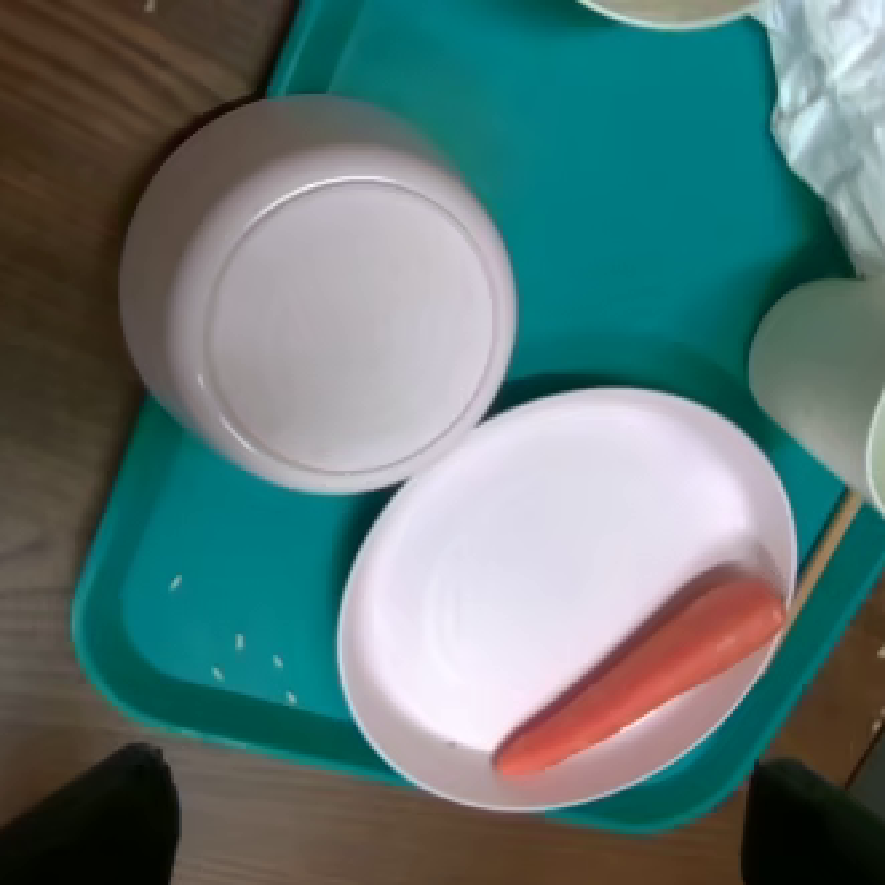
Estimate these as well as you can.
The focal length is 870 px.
To move the teal tray at x=594, y=118 away from the middle of the image, do I slide it right or left?

Right

Which way should the gripper drift, left or right, to bump into the teal tray at x=594, y=118?

Right

